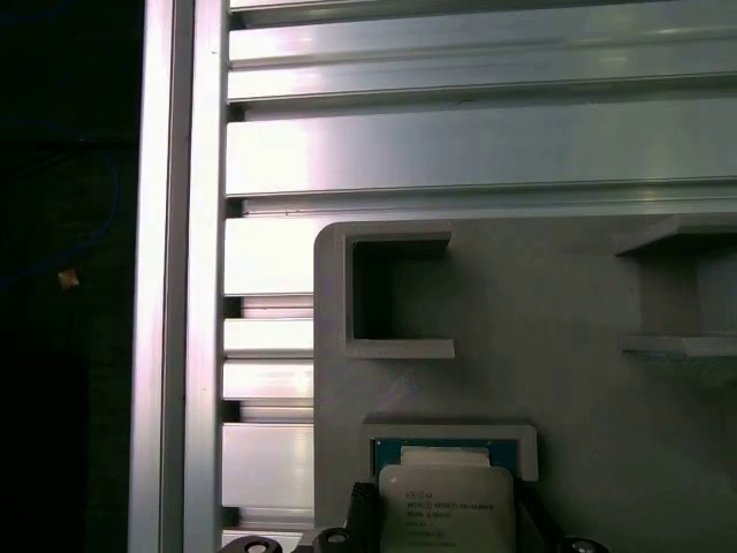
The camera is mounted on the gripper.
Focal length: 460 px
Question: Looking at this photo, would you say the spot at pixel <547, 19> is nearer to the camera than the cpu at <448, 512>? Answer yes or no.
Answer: no

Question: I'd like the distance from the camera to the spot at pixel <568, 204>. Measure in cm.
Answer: 17.5 centimetres

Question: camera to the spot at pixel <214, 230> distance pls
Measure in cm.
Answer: 17.5 centimetres

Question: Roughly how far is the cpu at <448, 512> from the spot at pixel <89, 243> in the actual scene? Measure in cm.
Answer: 124.8 centimetres

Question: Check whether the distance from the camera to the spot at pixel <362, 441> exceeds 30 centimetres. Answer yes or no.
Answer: no

